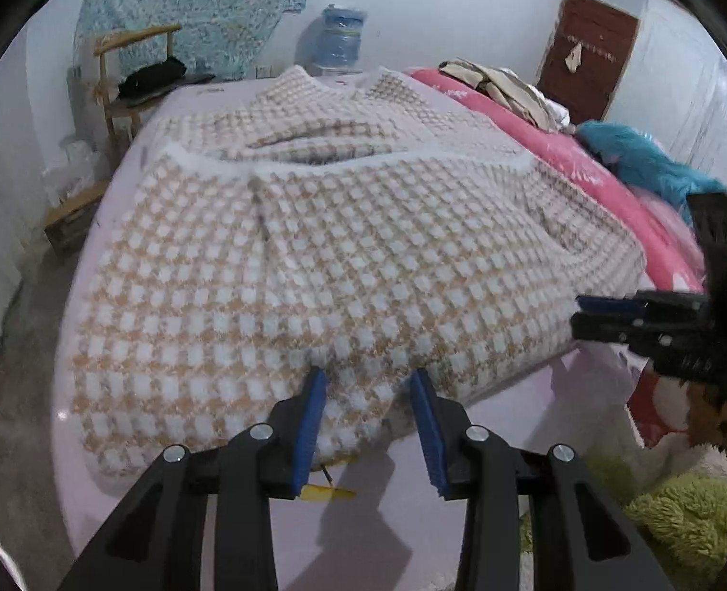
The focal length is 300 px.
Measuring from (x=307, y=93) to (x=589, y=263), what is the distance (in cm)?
37.9

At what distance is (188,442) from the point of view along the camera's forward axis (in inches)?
3.31

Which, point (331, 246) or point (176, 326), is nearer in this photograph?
point (176, 326)

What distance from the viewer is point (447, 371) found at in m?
0.116

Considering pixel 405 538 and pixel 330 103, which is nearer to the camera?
pixel 405 538

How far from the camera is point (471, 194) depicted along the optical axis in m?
0.173

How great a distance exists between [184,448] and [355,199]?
0.146 metres

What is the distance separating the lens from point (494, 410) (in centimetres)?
13.0

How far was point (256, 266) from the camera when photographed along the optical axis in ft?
0.438

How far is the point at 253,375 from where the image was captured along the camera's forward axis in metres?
0.105

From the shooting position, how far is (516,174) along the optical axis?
236 mm

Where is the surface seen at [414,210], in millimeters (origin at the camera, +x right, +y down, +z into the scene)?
(28, -47, 157)

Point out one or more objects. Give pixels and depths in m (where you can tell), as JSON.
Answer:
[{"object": "blue plush", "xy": [650, 163]}, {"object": "checked sweater", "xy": [315, 254], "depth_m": 0.142}, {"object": "pink quilt", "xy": [554, 144], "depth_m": 0.437}, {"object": "water bottle", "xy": [339, 38]}, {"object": "lilac bed", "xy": [363, 537], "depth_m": 0.089}, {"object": "wooden chair", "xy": [104, 75]}]

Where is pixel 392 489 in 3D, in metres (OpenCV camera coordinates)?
(0.012, 0.080, 0.103)

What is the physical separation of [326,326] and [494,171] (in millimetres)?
199

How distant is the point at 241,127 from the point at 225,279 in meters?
0.177

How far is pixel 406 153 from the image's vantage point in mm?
194

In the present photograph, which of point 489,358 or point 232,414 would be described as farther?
point 489,358
